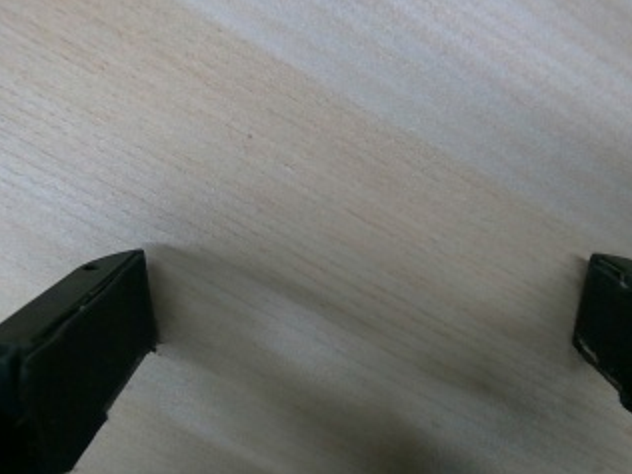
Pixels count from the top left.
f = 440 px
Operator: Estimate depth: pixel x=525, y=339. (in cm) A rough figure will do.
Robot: 10 centimetres
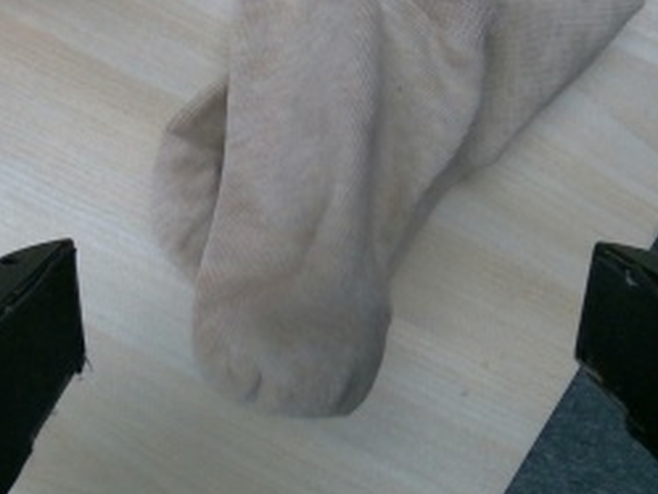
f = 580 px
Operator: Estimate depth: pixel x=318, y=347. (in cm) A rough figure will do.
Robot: 19 centimetres
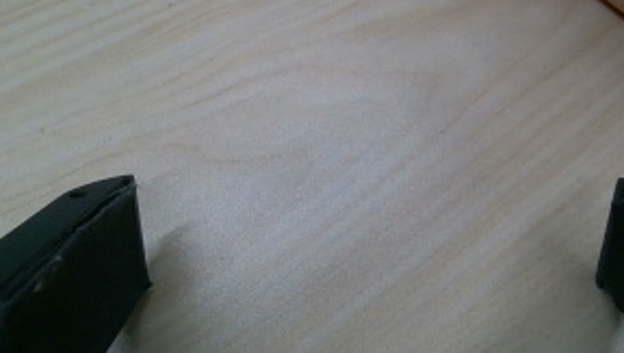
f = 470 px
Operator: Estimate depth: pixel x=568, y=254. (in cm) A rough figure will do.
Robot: 12 centimetres
